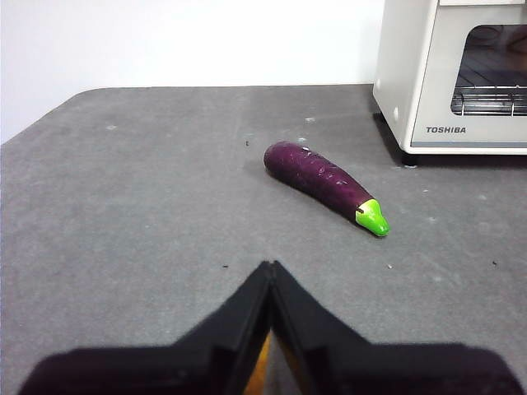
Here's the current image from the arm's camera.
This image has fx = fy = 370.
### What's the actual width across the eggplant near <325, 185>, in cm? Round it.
4 centimetres

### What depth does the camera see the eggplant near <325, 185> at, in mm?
359 millimetres

